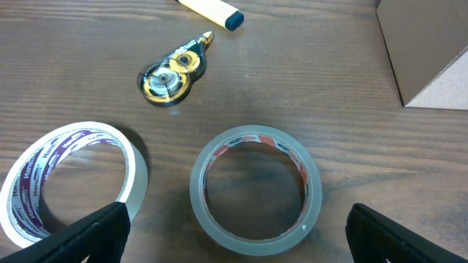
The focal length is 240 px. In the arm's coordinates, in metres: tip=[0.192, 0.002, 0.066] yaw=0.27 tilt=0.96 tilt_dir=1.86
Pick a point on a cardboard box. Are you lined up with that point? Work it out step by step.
Cardboard box: at (423, 24)
Going straight down, the gripper lands at: (236, 233)
Error right in the picture ≈ 0.149 m
Error up in the picture ≈ 0.151 m
Picture right, in the arm's axes = (cos(yaw), sin(yaw)) = (cos(0.27), sin(0.27)) = (0.964, 0.267)
Picture up, in the arm's axes = (-sin(yaw), cos(yaw)) = (-0.267, 0.964)
Move = error right × picture right + error up × picture up = 0.149 × (0.964, 0.267) + 0.151 × (-0.267, 0.964) = (0.103, 0.185) m
Goal = tip + move = (0.192, 0.002) + (0.103, 0.185) = (0.295, 0.187) m
Distance to move = √(0.103² + 0.185²) = 0.212 m
Lined up (within 0.02 m)? 0.212 ≥ 0.02, so no
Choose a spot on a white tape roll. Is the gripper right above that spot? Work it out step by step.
White tape roll: at (257, 134)
Going straight down, the gripper lands at: (236, 233)
Error right in the picture ≈ 0.017 m
Error up in the picture ≈ 0.072 m
Picture right, in the arm's axes = (cos(yaw), sin(yaw)) = (cos(0.27), sin(0.27)) = (0.964, 0.267)
Picture up, in the arm's axes = (-sin(yaw), cos(yaw)) = (-0.267, 0.964)
Move = error right × picture right + error up × picture up = 0.017 × (0.964, 0.267) + 0.072 × (-0.267, 0.964) = (-0.003, 0.074) m
Goal = tip + move = (0.192, 0.002) + (-0.003, 0.074) = (0.189, 0.076) m
Distance to move = √((-0.003)² + 0.074²) = 0.074 m
Lined up (within 0.02 m)? 0.074 ≥ 0.02, so no
